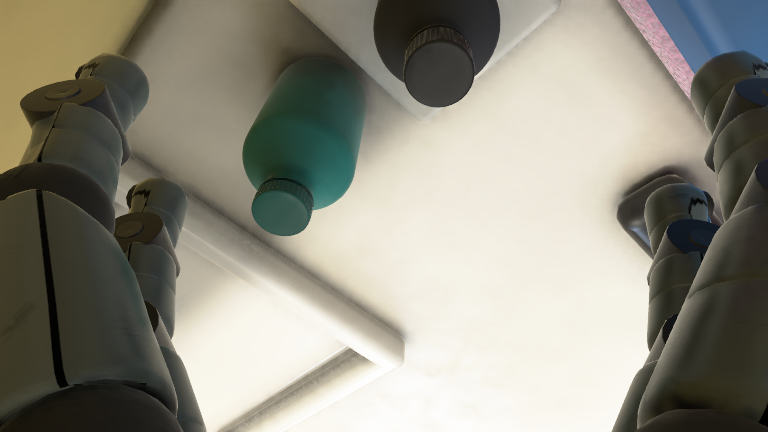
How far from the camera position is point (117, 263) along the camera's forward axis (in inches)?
2.64

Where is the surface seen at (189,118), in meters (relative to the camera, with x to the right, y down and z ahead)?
(-0.154, -0.077, 0.395)

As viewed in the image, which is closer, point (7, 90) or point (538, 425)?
point (7, 90)

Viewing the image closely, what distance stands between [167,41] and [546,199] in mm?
319

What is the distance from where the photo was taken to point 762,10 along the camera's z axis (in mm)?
182

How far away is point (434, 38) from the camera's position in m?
0.189

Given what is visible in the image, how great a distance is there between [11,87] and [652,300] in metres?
0.264

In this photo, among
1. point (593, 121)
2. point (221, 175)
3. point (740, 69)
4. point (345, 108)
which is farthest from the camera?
point (221, 175)

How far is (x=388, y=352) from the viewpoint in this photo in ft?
1.692

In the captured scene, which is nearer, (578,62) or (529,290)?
(578,62)

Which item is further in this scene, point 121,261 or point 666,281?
point 666,281

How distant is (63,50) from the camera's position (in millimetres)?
252

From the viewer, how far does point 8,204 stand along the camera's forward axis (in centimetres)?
7.0

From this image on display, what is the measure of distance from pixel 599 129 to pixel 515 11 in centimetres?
12.8

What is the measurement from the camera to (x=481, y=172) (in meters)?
0.409

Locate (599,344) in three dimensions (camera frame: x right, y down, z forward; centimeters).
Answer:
(23.1, 13.8, 53.4)

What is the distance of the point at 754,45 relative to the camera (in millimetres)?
190

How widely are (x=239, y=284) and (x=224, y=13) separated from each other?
0.262 m

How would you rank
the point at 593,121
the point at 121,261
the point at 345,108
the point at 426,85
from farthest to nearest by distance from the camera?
1. the point at 593,121
2. the point at 345,108
3. the point at 426,85
4. the point at 121,261

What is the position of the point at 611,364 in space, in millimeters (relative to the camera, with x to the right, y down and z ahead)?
(253, 165, 554)

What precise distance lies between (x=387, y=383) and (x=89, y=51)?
1.525 ft

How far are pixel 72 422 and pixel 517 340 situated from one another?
53.6 cm

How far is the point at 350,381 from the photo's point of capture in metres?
0.546
